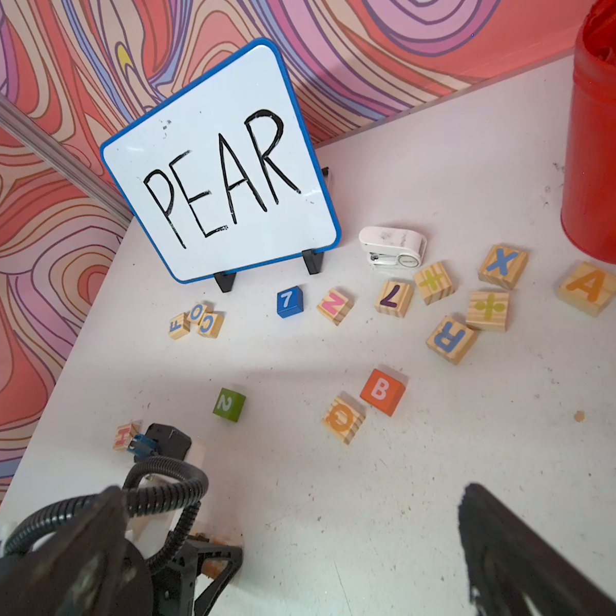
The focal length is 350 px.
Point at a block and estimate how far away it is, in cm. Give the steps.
Location: (591, 287)
Endpoints: (579, 309), (600, 269)
Size in pixels = sqrt((600 - 579)^2 + (309 - 269)^2) = 45 px
Physical size ≈ 3.5 cm
Depth = focal length * physical size / size in pixels = 350 * 3.5 / 45 = 27.2 cm
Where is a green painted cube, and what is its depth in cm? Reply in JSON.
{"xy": [228, 407], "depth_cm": 40.6}
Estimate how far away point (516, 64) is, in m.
0.438
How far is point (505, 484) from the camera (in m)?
0.256
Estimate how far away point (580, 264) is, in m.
0.286
